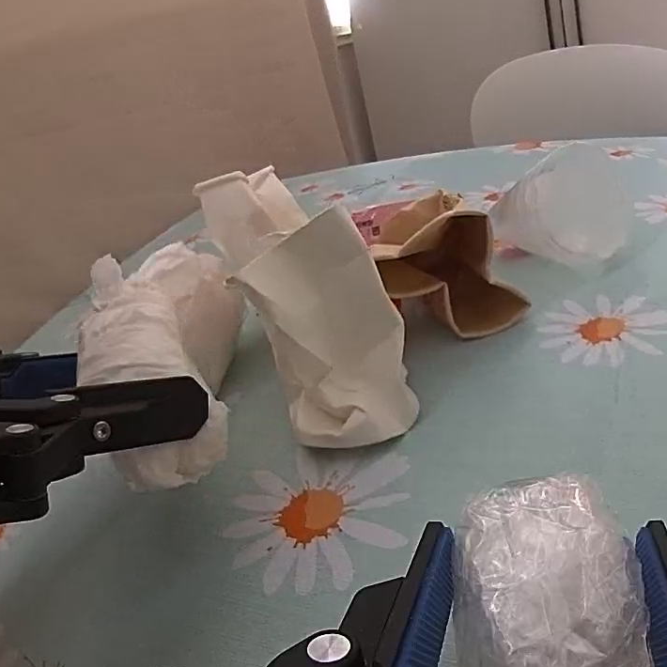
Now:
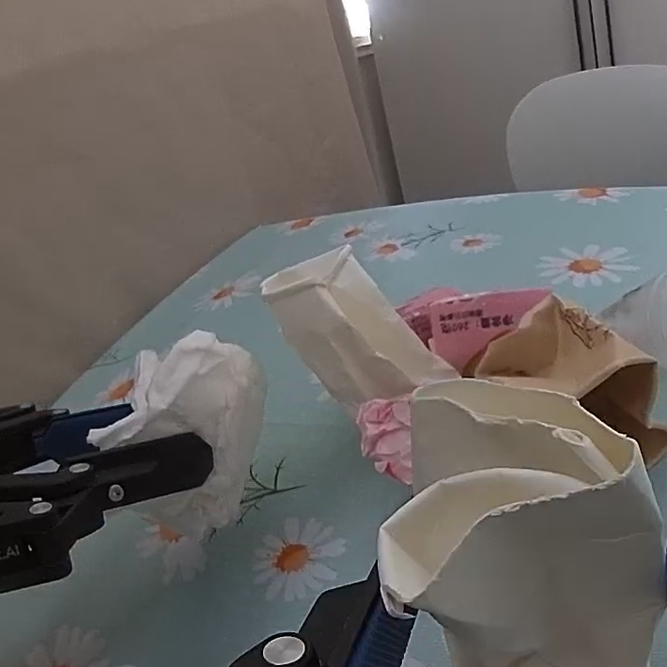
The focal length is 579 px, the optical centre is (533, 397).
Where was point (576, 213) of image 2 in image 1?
[506, 161]
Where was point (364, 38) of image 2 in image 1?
[344, 28]
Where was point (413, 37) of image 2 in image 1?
[390, 26]
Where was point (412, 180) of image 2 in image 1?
hidden
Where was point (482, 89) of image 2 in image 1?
[455, 75]
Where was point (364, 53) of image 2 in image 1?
[344, 41]
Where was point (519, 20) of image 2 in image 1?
[491, 7]
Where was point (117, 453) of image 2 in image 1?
moved
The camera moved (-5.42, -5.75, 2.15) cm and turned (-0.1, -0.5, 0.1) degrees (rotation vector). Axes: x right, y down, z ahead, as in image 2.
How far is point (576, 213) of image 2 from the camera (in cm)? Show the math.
In image 1: (506, 161)
Lens distortion: too large to triangulate
Estimated depth: about 45.7 cm
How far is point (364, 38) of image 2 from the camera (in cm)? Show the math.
In image 1: (344, 28)
Lens distortion: too large to triangulate
Estimated depth: about 107.8 cm
